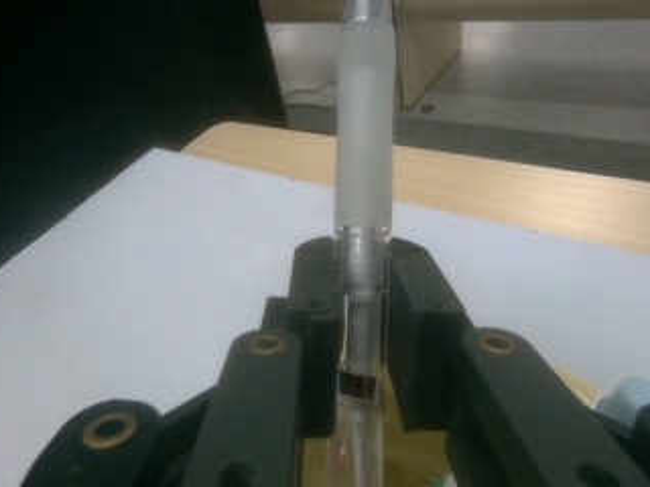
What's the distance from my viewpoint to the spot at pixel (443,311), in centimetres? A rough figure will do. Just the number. 7
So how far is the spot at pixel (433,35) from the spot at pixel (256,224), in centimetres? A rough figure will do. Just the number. 170
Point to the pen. (362,153)
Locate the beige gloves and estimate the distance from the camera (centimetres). Not in the image.
